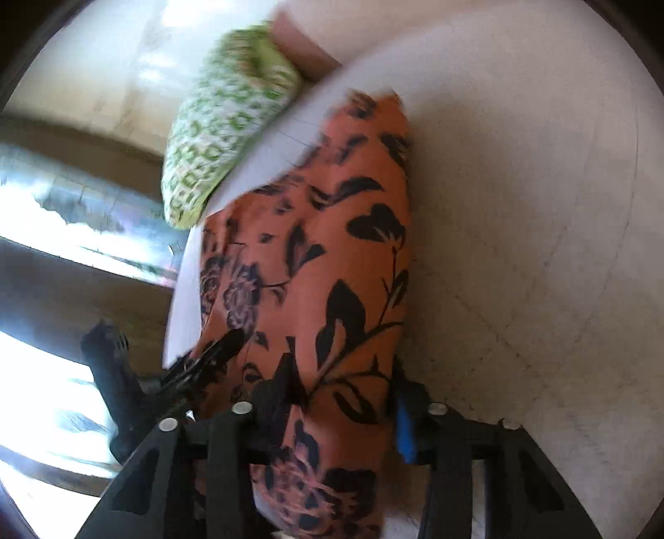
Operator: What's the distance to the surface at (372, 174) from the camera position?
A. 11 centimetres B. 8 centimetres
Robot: A. 11 centimetres
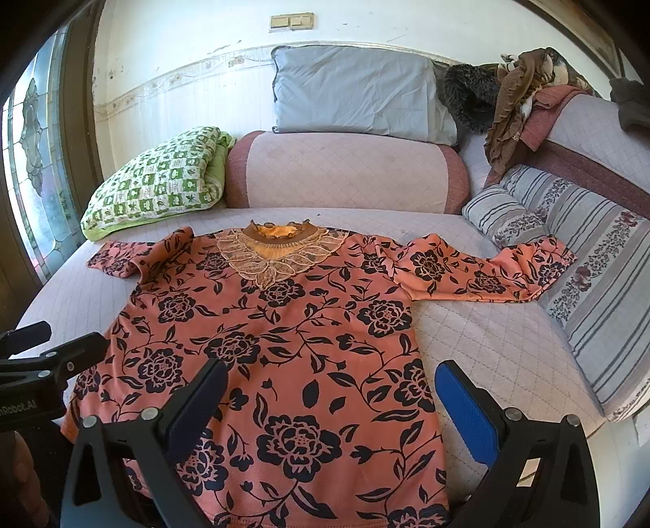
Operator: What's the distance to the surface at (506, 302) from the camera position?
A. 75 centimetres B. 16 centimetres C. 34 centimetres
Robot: C. 34 centimetres
